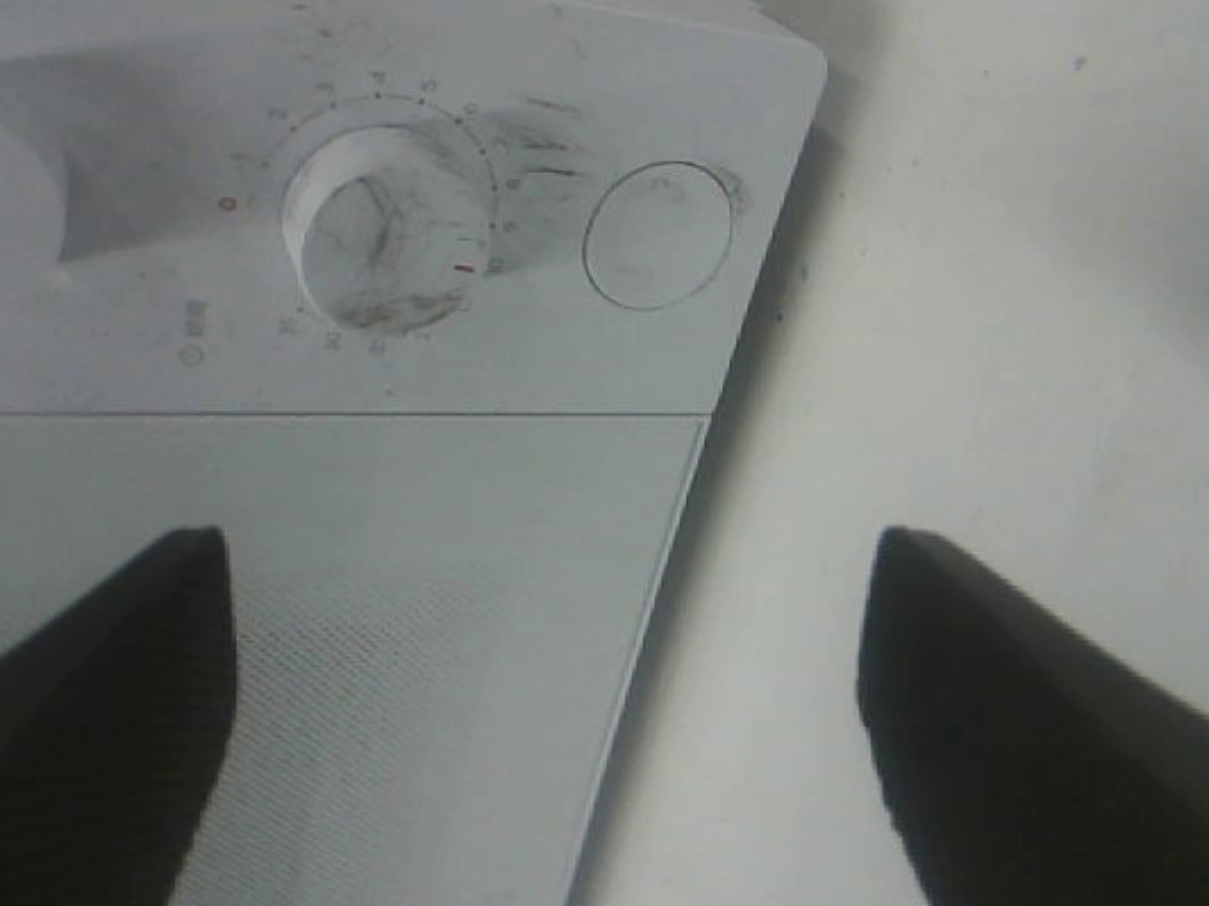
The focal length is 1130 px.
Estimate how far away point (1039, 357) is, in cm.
20.9
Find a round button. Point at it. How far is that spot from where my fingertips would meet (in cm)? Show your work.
Where the fingertips would meet: pixel (546, 612), depth ≈ 12.0 cm
Round button: pixel (660, 235), depth ≈ 24.7 cm
Forward = object depth - fingertip depth = 24.7 - 12.0 = 12.7 cm
Right of the fingertips ≈ 2.5 cm
Down from the fingertips ≈ -4.9 cm
Distance = sqrt(forward^2 + right^2 + down^2) = sqrt(12.7^2 + 2.5^2 + (-4.9)^2) = 13.8 cm
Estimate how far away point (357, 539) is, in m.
0.260
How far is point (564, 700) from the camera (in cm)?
30.8
